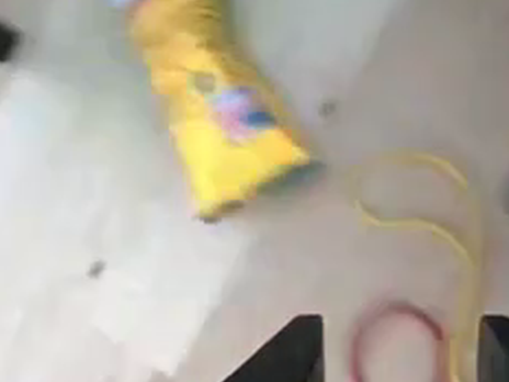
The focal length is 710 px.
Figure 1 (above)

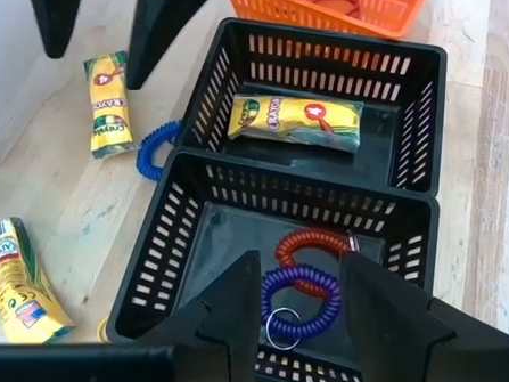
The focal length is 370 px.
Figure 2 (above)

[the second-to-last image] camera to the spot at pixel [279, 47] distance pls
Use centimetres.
21.4

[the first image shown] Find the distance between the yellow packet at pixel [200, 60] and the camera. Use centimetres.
18.8

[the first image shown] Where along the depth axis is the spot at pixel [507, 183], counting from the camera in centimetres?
19.6

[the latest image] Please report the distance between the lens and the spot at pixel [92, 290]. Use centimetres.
24.8

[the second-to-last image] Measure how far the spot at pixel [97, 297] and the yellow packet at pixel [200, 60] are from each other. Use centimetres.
8.1

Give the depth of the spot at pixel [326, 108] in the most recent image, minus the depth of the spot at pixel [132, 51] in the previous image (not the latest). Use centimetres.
3.5

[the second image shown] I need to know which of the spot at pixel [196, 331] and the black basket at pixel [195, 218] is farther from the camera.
black basket at pixel [195, 218]

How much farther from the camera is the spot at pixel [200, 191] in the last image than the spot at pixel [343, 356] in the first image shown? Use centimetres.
4.7

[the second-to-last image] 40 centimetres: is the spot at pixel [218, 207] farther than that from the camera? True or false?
False

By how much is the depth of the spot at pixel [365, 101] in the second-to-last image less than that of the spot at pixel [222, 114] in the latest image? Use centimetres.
6.7

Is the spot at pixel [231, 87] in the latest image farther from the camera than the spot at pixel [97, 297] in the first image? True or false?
True

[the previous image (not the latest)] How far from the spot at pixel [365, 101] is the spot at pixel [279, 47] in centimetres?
3.1

